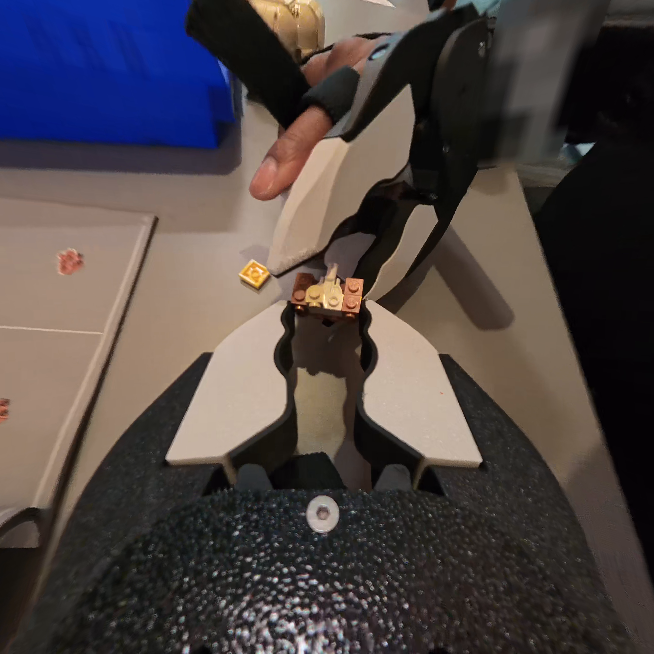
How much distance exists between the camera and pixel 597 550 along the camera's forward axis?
15.6 centimetres

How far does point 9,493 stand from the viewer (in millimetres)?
128

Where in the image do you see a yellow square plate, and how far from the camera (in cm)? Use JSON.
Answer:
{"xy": [253, 280], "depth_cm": 19.2}

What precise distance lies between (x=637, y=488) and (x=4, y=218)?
44.5 centimetres

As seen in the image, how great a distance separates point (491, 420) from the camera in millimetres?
71

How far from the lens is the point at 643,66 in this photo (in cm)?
9.5

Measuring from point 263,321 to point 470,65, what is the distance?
14.7cm

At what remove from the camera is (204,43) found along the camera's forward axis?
0.10 m

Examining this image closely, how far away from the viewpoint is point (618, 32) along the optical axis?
0.10 m

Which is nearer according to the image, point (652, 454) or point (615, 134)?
point (615, 134)

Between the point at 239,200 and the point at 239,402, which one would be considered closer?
the point at 239,402

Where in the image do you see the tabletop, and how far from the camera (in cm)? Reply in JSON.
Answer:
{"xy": [184, 318], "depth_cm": 17.8}

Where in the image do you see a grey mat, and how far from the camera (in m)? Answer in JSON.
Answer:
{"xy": [53, 318], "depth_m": 0.164}

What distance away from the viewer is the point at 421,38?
105 mm

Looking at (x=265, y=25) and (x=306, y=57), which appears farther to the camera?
(x=306, y=57)

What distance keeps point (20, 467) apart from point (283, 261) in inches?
6.38

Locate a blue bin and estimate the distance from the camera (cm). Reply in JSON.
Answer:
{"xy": [106, 71], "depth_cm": 17.7}

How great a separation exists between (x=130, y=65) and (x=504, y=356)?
0.32 metres

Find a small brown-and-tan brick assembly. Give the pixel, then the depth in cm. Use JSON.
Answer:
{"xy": [327, 295], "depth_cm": 12.4}

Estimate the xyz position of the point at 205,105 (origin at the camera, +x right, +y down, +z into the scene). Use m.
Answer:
(-0.090, -0.165, 0.204)

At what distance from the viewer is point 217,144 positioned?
9.30 inches

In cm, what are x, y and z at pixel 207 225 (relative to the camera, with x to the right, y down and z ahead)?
(-9.1, -7.7, 20.9)
